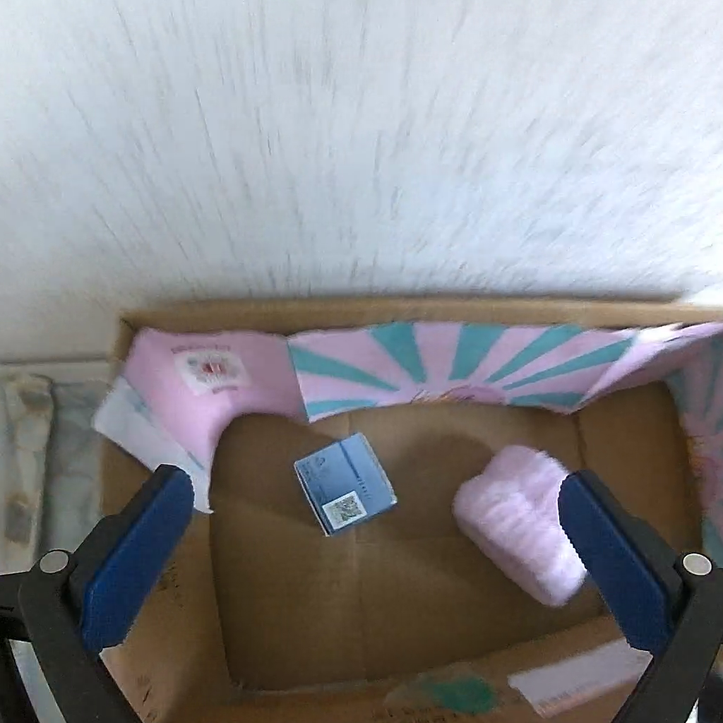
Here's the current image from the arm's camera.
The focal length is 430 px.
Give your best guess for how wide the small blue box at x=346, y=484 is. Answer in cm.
4.2 centimetres
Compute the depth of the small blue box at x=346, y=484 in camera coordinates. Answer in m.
0.214 metres
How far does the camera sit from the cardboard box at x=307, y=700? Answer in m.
0.181 metres
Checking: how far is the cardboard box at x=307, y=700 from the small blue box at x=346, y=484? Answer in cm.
12.2 centimetres
